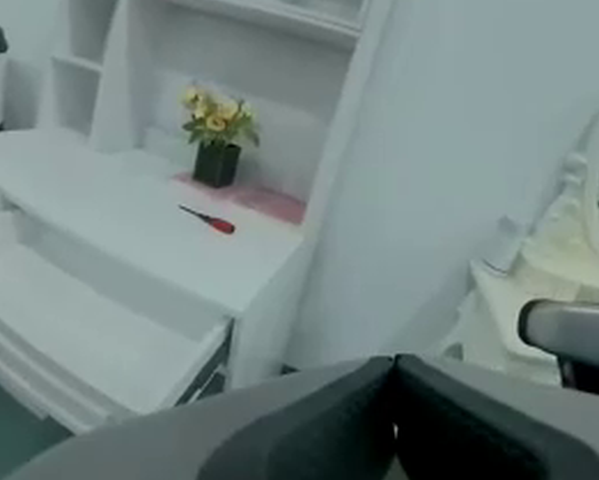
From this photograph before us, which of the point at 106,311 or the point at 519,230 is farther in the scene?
the point at 519,230

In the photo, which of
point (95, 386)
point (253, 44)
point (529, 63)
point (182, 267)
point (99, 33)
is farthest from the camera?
point (99, 33)

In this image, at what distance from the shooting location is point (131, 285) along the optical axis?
25.89 inches

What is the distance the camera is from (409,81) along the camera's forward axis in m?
0.929

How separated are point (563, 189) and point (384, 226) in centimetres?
60.5

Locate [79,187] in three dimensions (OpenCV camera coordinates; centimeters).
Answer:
(-54.4, -11.5, 82.1)

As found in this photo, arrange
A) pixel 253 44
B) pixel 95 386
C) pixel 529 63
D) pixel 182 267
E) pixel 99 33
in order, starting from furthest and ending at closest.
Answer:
pixel 99 33 → pixel 253 44 → pixel 529 63 → pixel 182 267 → pixel 95 386

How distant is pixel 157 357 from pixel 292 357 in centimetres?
83.3

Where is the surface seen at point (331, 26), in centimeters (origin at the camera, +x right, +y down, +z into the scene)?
(5.5, -49.8, 72.2)

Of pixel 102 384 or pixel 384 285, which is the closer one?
pixel 102 384

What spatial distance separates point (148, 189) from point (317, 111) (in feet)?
1.768

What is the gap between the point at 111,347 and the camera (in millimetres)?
606

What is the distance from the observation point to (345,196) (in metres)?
1.101

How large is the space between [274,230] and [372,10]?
59.2 centimetres

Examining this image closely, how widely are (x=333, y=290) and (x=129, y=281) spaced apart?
0.727 m

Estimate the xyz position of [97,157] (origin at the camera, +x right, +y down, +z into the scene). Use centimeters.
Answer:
(-63.5, -23.7, 104.0)

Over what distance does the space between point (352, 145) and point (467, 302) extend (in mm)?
620

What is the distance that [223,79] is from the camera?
3.584 ft

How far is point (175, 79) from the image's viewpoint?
1146 millimetres

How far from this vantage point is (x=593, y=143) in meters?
0.783

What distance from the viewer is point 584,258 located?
0.882 metres

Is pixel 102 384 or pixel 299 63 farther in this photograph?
pixel 299 63

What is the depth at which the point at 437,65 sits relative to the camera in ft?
2.915
